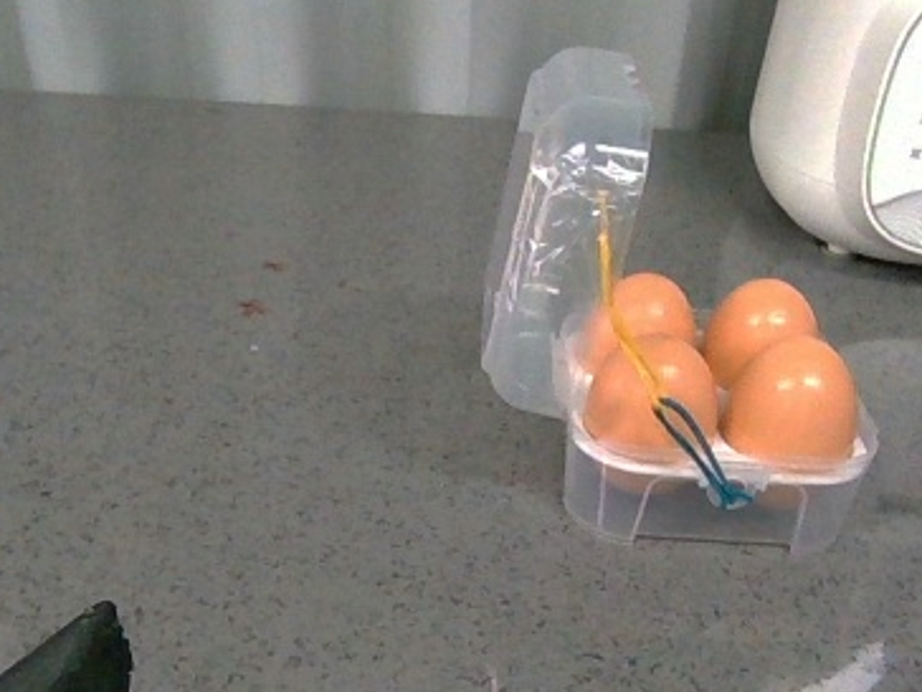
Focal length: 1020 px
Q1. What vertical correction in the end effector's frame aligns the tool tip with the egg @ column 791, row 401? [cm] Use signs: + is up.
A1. -7.9

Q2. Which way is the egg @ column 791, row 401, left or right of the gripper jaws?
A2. right

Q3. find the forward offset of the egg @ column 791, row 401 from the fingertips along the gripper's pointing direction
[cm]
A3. 19.7

